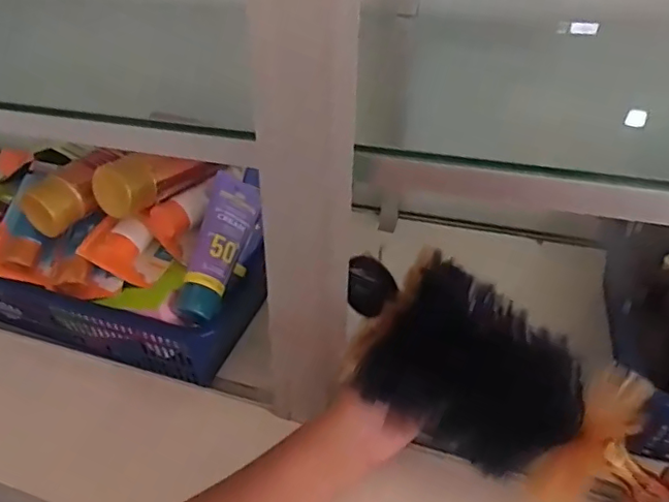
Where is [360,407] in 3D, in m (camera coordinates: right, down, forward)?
(0.016, 0.115, 0.427)

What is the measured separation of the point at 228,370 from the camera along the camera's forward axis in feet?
1.762

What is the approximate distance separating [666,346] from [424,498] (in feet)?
0.685

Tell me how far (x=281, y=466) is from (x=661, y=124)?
520 mm

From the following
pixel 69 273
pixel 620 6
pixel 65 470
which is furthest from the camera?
pixel 620 6

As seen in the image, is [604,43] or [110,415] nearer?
[110,415]

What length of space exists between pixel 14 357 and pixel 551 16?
64.8 centimetres

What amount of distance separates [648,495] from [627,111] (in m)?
0.406

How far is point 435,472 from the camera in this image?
1.441 feet

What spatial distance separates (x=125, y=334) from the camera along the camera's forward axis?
49.4 centimetres

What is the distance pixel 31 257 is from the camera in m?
0.505

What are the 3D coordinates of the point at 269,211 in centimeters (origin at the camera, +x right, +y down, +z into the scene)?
(-4.5, -2.5, 37.7)

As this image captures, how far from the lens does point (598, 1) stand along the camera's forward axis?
2.034 ft

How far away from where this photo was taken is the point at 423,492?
1.426 feet

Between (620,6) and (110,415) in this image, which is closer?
(110,415)

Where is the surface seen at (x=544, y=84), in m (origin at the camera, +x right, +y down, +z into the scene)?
(0.216, -0.175, 0.660)

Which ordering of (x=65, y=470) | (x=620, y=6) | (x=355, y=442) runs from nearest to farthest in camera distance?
1. (x=355, y=442)
2. (x=65, y=470)
3. (x=620, y=6)

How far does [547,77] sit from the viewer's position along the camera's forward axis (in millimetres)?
657

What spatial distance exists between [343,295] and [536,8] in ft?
1.303

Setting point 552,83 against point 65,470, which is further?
point 552,83

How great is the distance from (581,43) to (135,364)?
0.555 m

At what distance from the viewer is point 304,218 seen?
1.255 feet

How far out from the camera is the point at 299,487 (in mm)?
412
